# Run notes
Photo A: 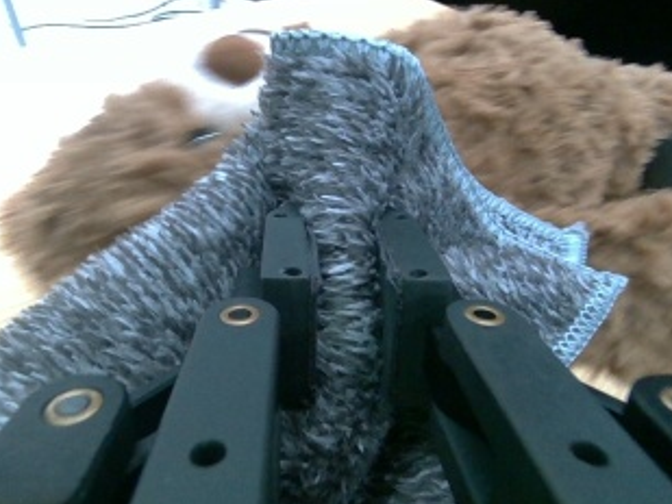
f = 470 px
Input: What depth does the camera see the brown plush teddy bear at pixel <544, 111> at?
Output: about 18.5 centimeters
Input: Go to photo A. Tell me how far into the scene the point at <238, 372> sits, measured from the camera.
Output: about 6.2 centimeters
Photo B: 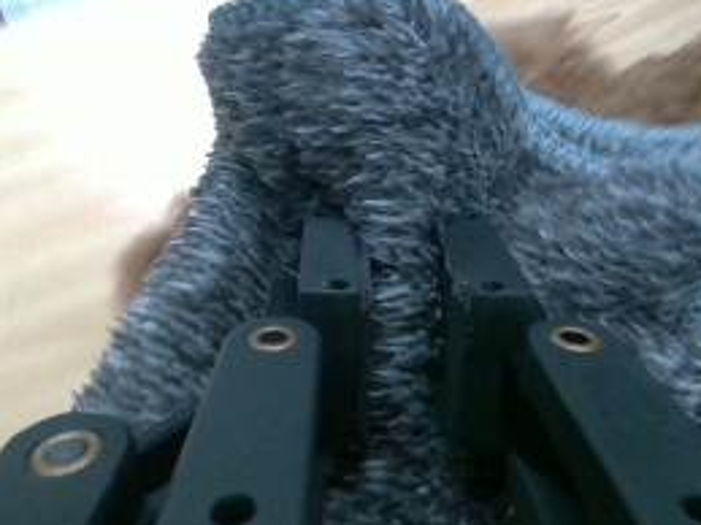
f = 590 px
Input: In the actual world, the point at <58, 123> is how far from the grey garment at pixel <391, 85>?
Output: about 27.6 centimeters
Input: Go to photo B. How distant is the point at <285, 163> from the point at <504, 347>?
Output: about 5.3 centimeters
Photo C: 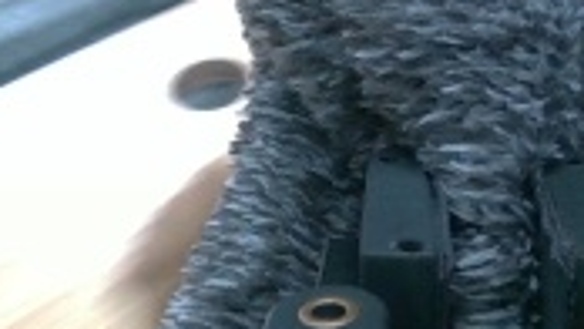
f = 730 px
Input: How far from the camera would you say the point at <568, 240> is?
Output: about 8.2 centimeters
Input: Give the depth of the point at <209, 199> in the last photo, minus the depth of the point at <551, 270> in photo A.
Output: 26.9 centimeters
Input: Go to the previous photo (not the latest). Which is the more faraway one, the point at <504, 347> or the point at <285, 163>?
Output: the point at <285, 163>
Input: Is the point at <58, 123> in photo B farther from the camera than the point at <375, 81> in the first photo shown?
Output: yes
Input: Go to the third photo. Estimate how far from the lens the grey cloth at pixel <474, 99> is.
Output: about 10.1 centimeters
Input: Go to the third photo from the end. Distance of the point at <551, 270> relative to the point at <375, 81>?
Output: about 5.9 centimeters
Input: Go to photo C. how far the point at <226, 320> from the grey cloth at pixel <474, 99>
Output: about 4.7 centimeters
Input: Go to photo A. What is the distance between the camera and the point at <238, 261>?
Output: about 10.0 centimeters
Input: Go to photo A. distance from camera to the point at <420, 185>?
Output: about 11.4 centimeters
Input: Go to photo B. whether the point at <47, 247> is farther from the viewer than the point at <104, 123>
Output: no
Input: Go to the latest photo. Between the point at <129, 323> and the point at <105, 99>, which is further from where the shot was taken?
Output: the point at <105, 99>
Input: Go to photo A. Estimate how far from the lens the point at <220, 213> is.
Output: about 9.9 centimeters
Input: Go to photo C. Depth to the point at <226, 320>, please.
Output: about 10.3 centimeters
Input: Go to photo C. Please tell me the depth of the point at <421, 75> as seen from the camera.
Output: about 10.3 centimeters
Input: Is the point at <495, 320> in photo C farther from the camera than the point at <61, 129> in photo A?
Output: no
